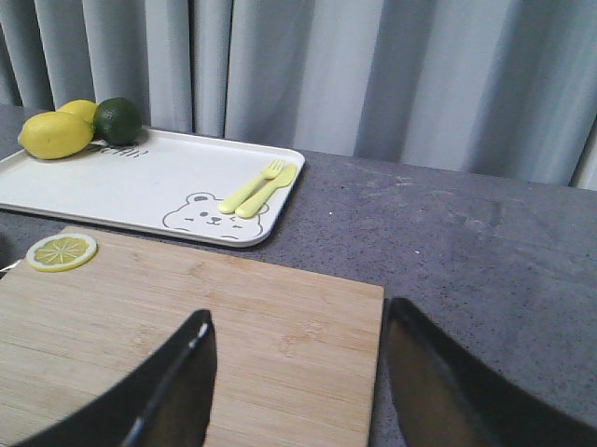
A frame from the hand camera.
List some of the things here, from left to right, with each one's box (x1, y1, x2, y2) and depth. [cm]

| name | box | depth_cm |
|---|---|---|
| wooden cutting board | [0, 227, 383, 447] | 34.7 |
| white tray | [0, 129, 305, 247] | 60.2 |
| gray curtain | [0, 0, 597, 186] | 66.2 |
| yellow lemon | [18, 112, 93, 159] | 61.0 |
| lemon slice | [26, 233, 97, 272] | 42.8 |
| yellow lemon | [57, 100, 98, 124] | 67.7 |
| yellow fork | [218, 159, 284, 214] | 55.1 |
| yellow knife | [235, 164, 298, 219] | 55.1 |

